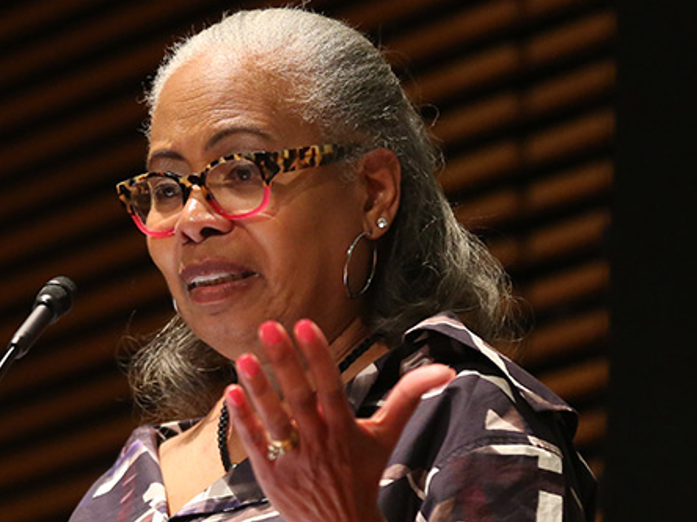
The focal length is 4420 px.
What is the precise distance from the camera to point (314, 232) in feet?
14.4

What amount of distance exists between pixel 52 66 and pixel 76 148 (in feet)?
0.80

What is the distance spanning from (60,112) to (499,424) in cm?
712

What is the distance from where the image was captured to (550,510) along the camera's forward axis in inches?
147

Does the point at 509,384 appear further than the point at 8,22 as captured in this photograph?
No

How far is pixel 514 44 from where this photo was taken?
8.73m

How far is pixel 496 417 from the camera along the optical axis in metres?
3.86

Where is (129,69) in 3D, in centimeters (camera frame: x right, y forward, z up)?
(-52, 1053, 46)

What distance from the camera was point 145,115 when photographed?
10.2 meters

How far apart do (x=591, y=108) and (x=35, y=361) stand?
2.75 meters

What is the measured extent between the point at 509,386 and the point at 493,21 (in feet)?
15.9

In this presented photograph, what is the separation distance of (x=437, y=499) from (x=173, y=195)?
74cm

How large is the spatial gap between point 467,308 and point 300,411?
4.86 ft

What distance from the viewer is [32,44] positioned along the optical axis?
11027 millimetres

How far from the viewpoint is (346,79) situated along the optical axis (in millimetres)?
4550

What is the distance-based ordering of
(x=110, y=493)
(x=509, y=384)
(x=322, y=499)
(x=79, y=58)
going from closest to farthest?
(x=322, y=499), (x=509, y=384), (x=110, y=493), (x=79, y=58)

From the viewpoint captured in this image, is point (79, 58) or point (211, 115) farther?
point (79, 58)

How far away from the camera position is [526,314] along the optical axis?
6353mm

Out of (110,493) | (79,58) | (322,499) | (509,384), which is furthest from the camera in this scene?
(79,58)

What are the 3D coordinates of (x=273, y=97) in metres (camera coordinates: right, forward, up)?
(-0.08, 4.46, 0.16)

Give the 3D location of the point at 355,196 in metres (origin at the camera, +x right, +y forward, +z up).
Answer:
(0.01, 4.50, 0.07)

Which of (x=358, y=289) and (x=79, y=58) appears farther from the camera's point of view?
(x=79, y=58)

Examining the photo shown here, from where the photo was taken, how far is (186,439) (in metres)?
4.75
